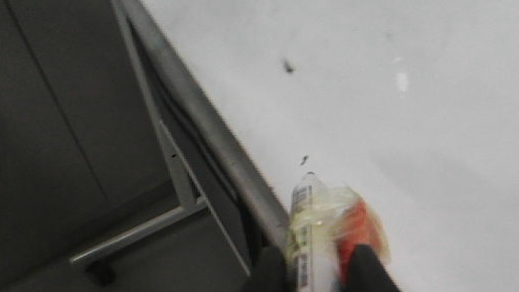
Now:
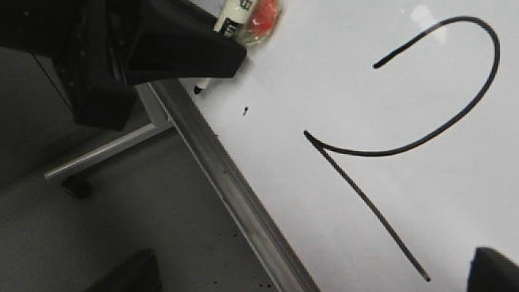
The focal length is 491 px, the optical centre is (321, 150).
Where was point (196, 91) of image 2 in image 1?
hidden
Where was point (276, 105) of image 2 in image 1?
[337, 149]
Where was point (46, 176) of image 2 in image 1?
[71, 262]
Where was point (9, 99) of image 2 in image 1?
[44, 182]
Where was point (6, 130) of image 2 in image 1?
[37, 213]
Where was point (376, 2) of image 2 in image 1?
[445, 40]
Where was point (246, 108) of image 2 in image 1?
[305, 155]
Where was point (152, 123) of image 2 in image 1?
[180, 207]
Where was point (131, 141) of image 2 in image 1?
[158, 225]
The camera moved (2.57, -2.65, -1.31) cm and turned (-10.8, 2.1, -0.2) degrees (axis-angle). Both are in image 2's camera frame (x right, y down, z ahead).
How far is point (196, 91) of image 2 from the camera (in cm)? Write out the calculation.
In image 1: hidden, so can't triangulate
Depth by eye ≈ 32.8 cm
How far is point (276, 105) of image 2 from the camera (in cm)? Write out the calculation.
In image 1: (337, 149)
Lens distortion: small
Corrected for the turn = (337, 149) rotated by (10.8, -2.1, 0.2) degrees = (319, 55)
Shift in y = 55 - 105 = -50 px
Pixels from centre = 55 - 150 = -95 px
Depth = (focal length · move down - pixels from centre · move ahead) / shift = (491 · (-2.65) - (-95) · (-1.31)) / (-50) = (-1301.15 - 124.45) / (-50) = -1425.6 / (-50) = 28.5 cm
